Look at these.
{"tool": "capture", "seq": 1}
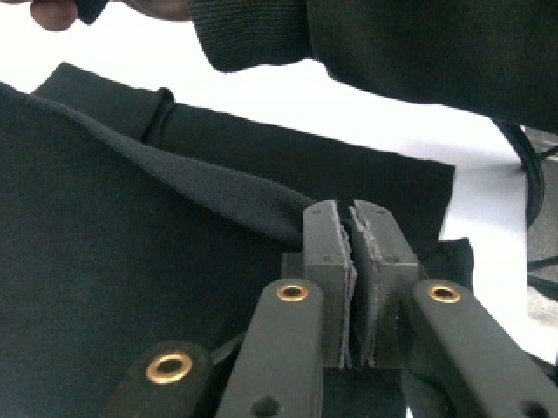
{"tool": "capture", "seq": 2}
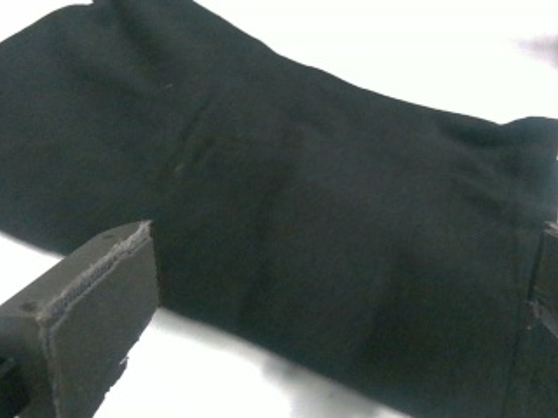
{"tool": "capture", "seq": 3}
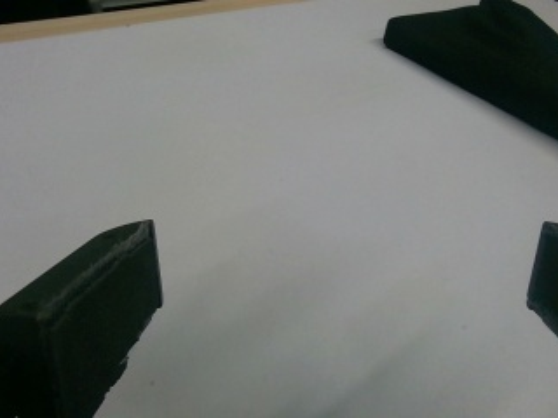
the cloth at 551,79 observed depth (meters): 0.31
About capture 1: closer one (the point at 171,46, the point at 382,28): point at 382,28
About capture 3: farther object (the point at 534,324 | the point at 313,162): point at 313,162
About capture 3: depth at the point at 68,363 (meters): 0.06
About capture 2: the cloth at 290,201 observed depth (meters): 0.19
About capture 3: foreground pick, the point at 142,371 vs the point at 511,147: point at 142,371
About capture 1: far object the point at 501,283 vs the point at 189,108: point at 189,108
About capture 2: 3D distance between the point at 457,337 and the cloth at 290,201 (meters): 0.10
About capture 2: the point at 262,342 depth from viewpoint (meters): 0.15
